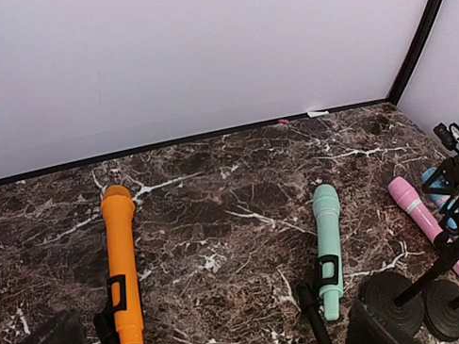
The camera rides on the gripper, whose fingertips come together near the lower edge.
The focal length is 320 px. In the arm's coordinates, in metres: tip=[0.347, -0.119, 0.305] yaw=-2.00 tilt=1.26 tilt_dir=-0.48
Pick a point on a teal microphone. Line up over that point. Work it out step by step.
Teal microphone: at (325, 204)
Where the gripper would land: below the image
Offset right in the image ≈ 0.208 m
Offset up in the image ≈ 0.270 m
Image right, in the arm's axes = (cos(yaw), sin(yaw)) = (cos(-2.00), sin(-2.00)) = (-0.416, -0.909)
Image up, in the arm's axes = (-sin(yaw), cos(yaw)) = (0.909, -0.416)
Move = offset right × image right + offset up × image up = 0.208 × (-0.416, -0.909) + 0.270 × (0.909, -0.416) = (0.159, -0.301) m
Goal = tip + move = (0.347, -0.119) + (0.159, -0.301) = (0.506, -0.420) m
Distance to move = √(0.159² + (-0.301)²) = 0.340 m
Lined up before moving (within 0.02 m)? 0.340 ≥ 0.02, so no
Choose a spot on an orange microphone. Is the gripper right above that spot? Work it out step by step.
Orange microphone: at (118, 204)
Where the gripper would land: below the image
Offset right in the image ≈ -0.097 m
Offset up in the image ≈ 0.243 m
Image right, in the arm's axes = (cos(yaw), sin(yaw)) = (cos(-2.00), sin(-2.00)) = (-0.416, -0.909)
Image up, in the arm's axes = (-sin(yaw), cos(yaw)) = (0.909, -0.416)
Move = offset right × image right + offset up × image up = -0.097 × (-0.416, -0.909) + 0.243 × (0.909, -0.416) = (0.261, -0.013) m
Goal = tip + move = (0.347, -0.119) + (0.261, -0.013) = (0.608, -0.132) m
Distance to move = √(0.261² + (-0.013)²) = 0.261 m
Lined up (within 0.02 m)? 0.261 ≥ 0.02, so no
